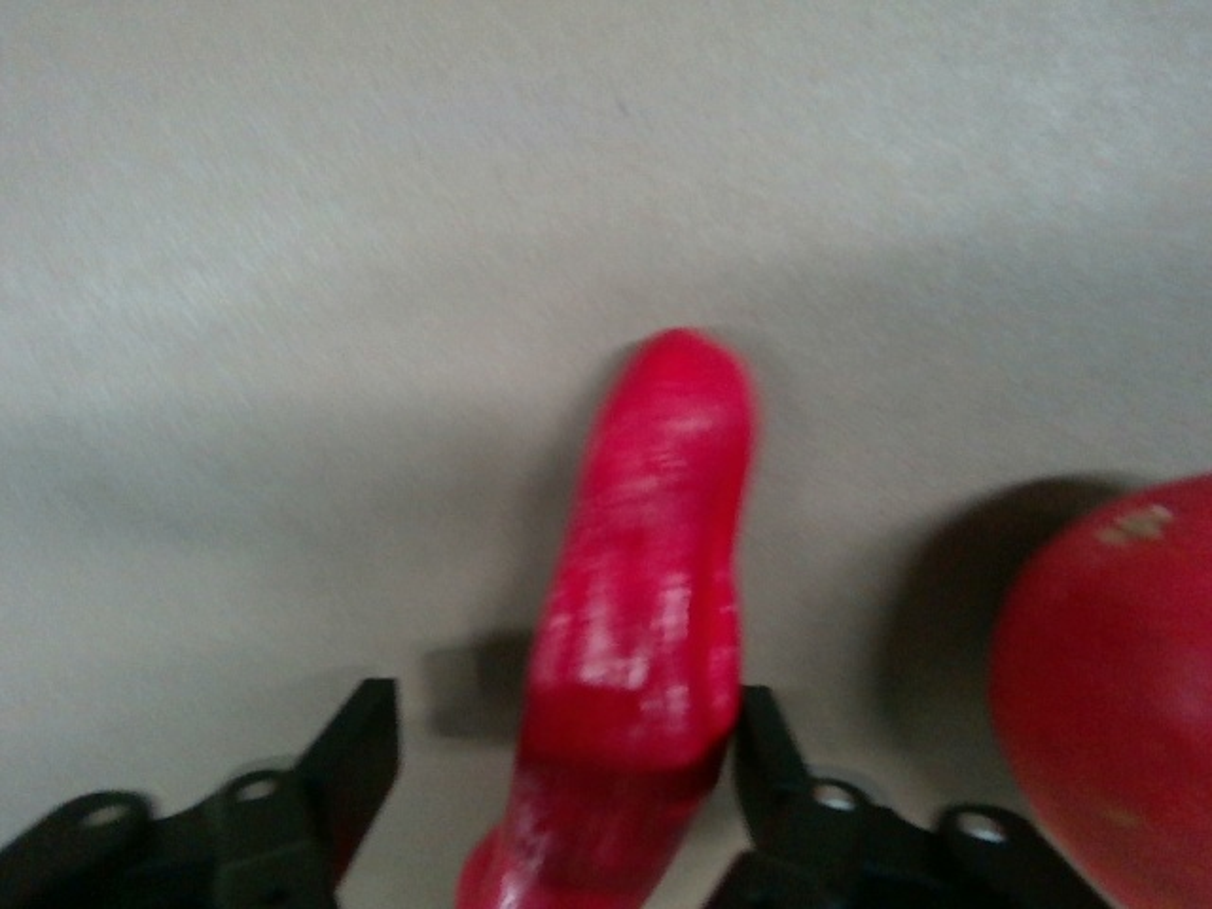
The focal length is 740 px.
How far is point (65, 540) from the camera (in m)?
0.152
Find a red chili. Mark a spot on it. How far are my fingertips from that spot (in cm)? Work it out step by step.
Where the fingertips would meet: at (565, 740), depth ≈ 16.4 cm
Red chili: at (633, 682), depth ≈ 11.9 cm
Forward = object depth - fingertip depth = 11.9 - 16.4 = -4.5 cm
Right of the fingertips ≈ 1.4 cm
Down from the fingertips ≈ -2.7 cm
Total distance = √(forward² + right² + down²) = √((-4.5)² + 1.4² + (-2.7)²) = 5.4 cm
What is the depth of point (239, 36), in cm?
13.2
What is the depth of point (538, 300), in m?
0.141
